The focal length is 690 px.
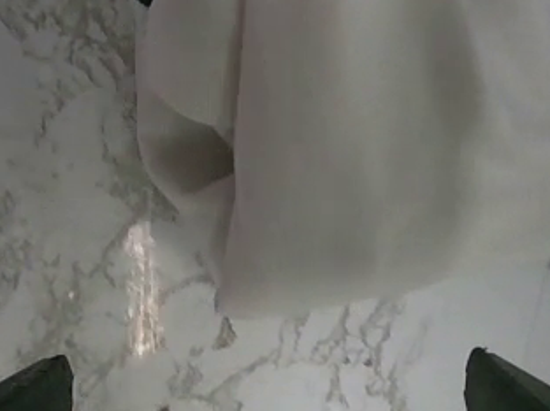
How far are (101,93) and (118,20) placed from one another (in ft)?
0.054

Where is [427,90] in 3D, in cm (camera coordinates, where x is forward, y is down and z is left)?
(17.3, -2.8, -3.7)

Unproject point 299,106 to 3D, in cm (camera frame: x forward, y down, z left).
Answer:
(16.0, -2.2, -0.6)

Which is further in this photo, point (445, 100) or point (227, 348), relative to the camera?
point (227, 348)

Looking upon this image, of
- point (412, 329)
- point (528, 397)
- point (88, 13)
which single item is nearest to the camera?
point (528, 397)

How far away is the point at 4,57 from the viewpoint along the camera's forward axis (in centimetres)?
14.8

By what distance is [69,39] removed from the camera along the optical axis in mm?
153

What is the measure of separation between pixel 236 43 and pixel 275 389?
10.9cm

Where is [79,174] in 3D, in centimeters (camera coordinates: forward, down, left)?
(16.4, -0.7, 4.6)

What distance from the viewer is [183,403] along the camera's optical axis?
198mm

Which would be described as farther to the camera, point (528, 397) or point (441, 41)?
point (441, 41)

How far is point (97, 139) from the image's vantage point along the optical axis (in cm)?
16.3

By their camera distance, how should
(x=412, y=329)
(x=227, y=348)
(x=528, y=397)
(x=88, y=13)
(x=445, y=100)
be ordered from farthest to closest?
1. (x=412, y=329)
2. (x=227, y=348)
3. (x=445, y=100)
4. (x=88, y=13)
5. (x=528, y=397)

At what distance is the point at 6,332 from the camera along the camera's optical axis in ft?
0.547

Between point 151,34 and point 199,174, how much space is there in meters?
0.037

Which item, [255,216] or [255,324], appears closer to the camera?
[255,216]

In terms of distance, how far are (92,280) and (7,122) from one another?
0.044 metres

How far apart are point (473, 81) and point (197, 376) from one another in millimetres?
110

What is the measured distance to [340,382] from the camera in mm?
224

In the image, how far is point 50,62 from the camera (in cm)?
15.3

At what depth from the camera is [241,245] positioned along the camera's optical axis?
173 millimetres

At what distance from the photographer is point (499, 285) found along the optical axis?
244 mm

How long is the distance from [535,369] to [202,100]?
185 millimetres
